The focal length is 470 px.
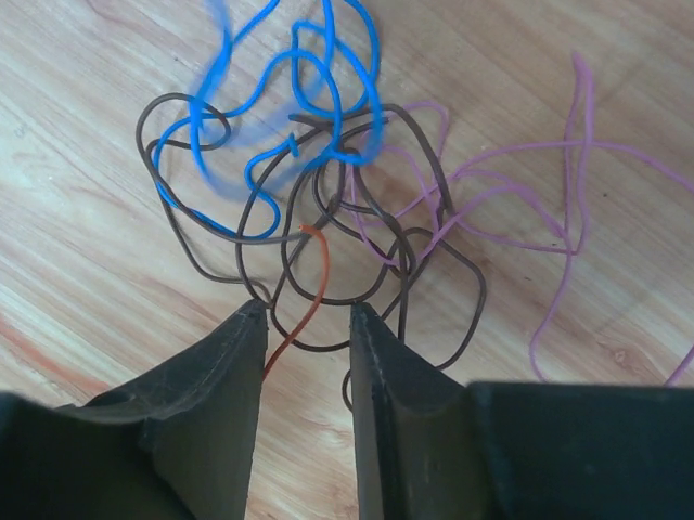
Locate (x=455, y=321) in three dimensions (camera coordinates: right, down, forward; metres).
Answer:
(0.038, 0.021, 0.165)

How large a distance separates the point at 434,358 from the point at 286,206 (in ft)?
0.253

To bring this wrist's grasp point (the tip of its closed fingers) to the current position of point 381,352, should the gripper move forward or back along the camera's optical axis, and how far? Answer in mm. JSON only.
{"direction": "back", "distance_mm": 50}

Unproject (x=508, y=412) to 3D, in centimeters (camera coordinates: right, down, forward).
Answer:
(1.1, 1.1, 3.3)

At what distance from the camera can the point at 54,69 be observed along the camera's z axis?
157mm

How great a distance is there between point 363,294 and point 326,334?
0.081 ft

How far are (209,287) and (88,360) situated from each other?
0.300ft

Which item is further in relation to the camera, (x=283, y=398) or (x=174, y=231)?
(x=283, y=398)

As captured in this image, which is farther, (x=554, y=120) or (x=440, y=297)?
(x=440, y=297)

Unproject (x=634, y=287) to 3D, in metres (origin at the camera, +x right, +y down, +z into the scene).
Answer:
(0.087, 0.008, 0.145)

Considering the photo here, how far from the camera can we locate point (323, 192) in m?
0.155

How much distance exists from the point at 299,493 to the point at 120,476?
19.9 centimetres

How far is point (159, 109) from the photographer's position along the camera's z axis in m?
0.155

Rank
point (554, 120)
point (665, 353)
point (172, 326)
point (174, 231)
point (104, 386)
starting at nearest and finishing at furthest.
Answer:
point (554, 120)
point (665, 353)
point (174, 231)
point (172, 326)
point (104, 386)

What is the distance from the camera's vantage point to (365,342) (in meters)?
0.104

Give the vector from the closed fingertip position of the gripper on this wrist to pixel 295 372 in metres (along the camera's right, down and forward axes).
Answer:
(-0.007, 0.030, 0.045)

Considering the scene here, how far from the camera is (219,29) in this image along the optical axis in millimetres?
139

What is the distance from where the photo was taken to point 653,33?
0.116 meters

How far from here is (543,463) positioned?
0.102ft

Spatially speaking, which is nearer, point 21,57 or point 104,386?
point 21,57

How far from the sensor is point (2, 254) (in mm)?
205

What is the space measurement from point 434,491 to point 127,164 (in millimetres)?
162

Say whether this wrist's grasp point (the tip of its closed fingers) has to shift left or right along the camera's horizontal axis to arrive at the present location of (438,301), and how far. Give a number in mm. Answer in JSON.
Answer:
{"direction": "right", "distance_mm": 46}

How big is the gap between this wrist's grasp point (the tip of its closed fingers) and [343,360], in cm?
4.5

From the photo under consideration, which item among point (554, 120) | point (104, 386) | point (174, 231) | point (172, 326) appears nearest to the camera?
point (554, 120)

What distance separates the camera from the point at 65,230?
0.621 feet

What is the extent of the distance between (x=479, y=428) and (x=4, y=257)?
0.241 metres
